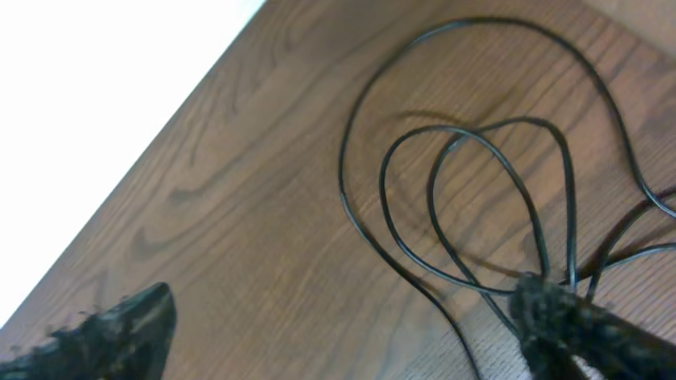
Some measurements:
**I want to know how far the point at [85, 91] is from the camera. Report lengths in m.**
0.301

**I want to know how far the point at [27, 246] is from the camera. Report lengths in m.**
0.382

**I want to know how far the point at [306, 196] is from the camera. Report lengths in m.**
0.335

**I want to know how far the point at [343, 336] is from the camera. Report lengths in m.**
0.313

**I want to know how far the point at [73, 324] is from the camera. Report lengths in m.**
0.413

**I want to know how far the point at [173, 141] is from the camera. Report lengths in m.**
0.388

